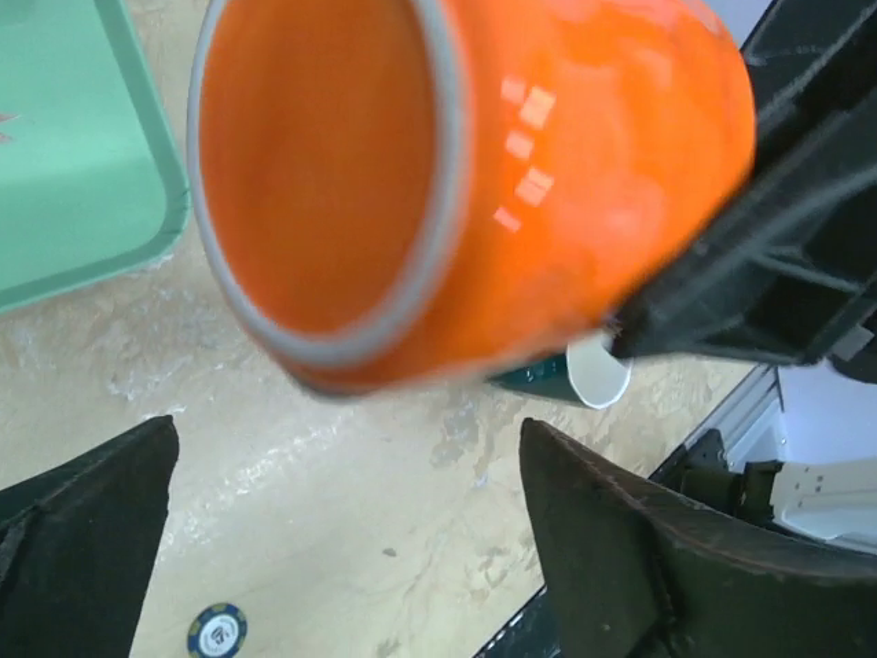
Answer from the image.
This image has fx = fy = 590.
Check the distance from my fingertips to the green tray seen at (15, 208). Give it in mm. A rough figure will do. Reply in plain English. From the fingertips, the distance to the green tray comes to 277 mm.
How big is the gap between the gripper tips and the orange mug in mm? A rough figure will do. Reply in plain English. Right now, the orange mug is 84 mm from the gripper tips.
